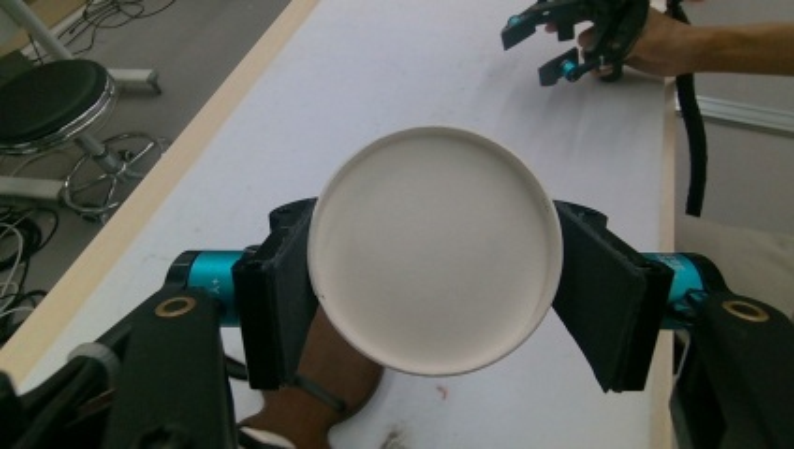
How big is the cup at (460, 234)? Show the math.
Real span: about 5.4 cm
Edge pixels: (330, 321), (537, 183)
Span in the image = sqrt((537 - 330)^2 + (321 - 183)^2) = 249 px
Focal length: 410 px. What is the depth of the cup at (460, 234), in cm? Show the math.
Depth = focal length * real span / span in the image = 410 * 5.4 / 249 = 8.9 cm
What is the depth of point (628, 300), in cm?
7.3
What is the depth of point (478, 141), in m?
0.091
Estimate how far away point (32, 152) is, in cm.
94.0
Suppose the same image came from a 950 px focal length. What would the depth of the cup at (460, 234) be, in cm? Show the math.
Depth = focal length * real span / span in the image = 950 * 5.4 / 249 = 20.6 cm
